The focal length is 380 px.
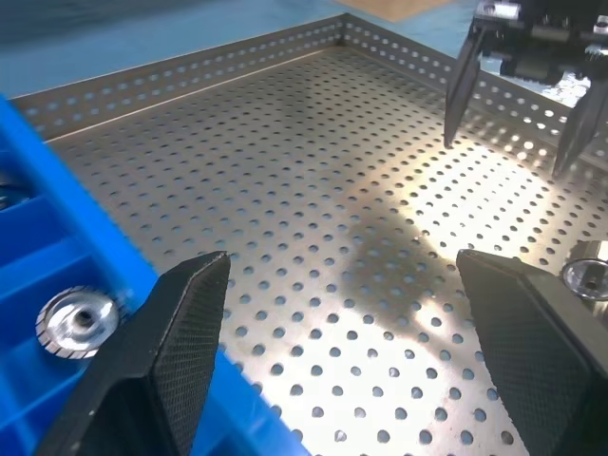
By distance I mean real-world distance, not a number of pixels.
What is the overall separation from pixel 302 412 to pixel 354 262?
0.10 metres

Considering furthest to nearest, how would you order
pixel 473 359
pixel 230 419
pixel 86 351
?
pixel 473 359
pixel 86 351
pixel 230 419

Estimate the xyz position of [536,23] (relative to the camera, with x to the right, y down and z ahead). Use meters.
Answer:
(0.134, -0.119, 0.211)

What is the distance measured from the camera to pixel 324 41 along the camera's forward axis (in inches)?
18.81

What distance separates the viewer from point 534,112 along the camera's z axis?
1.261 feet

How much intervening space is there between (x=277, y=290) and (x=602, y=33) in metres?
0.23

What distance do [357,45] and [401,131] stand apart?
0.19 m

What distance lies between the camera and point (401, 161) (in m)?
0.34

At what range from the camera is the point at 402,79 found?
1.466 feet

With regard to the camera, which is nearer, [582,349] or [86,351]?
[582,349]

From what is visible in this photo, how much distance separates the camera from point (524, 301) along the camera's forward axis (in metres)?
0.07

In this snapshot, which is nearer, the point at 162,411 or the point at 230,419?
the point at 162,411

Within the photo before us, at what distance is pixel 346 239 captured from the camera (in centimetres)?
26.4

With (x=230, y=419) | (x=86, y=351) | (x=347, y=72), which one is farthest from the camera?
(x=347, y=72)

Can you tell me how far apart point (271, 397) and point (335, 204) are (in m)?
0.15

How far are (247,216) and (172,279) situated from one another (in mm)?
194

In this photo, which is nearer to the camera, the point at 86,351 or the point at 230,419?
the point at 230,419

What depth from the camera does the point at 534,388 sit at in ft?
0.23

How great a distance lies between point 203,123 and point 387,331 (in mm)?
252

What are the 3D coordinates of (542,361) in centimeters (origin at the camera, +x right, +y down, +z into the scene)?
(4.4, 2.5, 6.8)

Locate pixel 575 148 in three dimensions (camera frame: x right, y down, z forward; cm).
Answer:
(19.1, -5.7, 25.6)

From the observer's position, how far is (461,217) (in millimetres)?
296

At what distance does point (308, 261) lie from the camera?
248 millimetres
